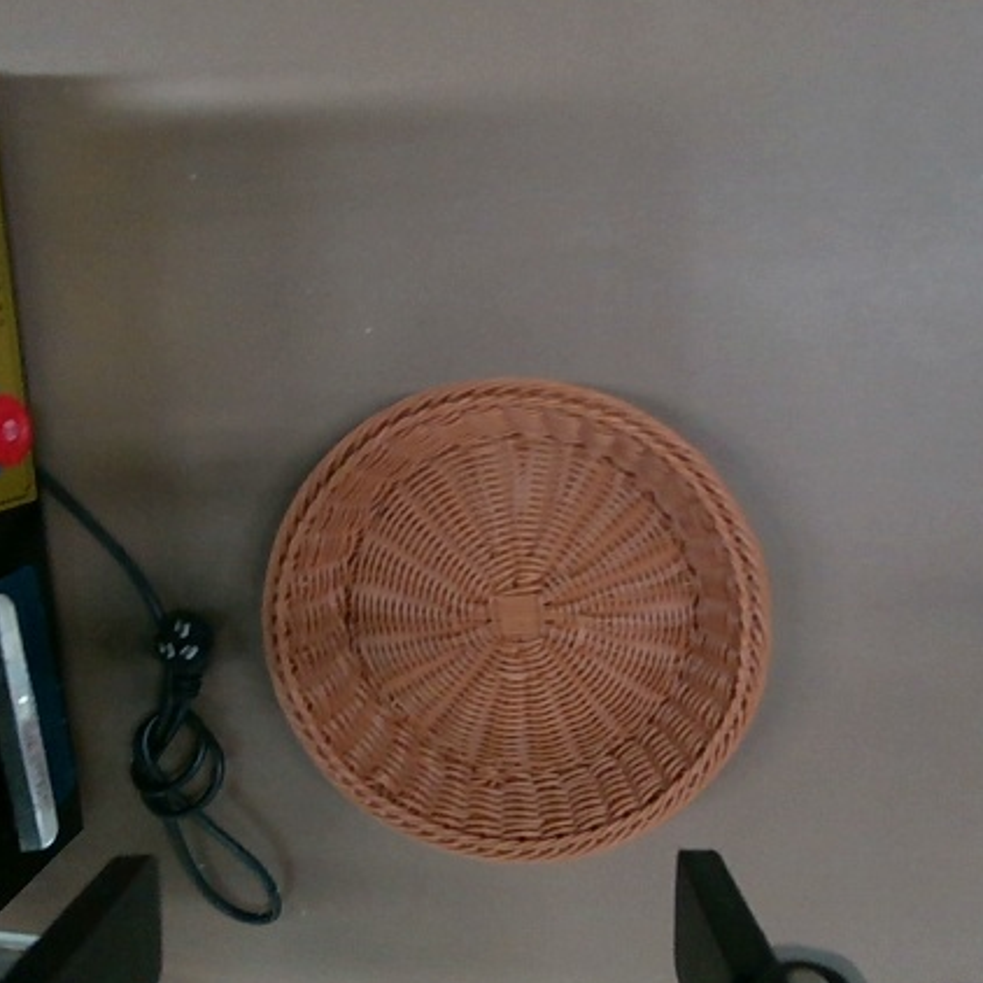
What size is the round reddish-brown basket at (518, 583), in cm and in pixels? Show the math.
Actual size ≈ 29.2 cm
Edges: (264, 619), (765, 619)
Size in pixels = 765 - 264 = 501 px
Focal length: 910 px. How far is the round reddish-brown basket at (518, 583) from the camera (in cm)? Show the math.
Distance = focal length · actual size / size in pixels = 910 · 29.2 / 501 = 53.0 cm
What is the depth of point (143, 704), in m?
0.603
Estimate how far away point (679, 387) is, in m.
0.548
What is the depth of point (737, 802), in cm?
59.7
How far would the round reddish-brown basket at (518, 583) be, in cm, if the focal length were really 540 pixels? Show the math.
Distance = focal length · actual size / size in pixels = 540 · 29.2 / 501 = 31.5 cm
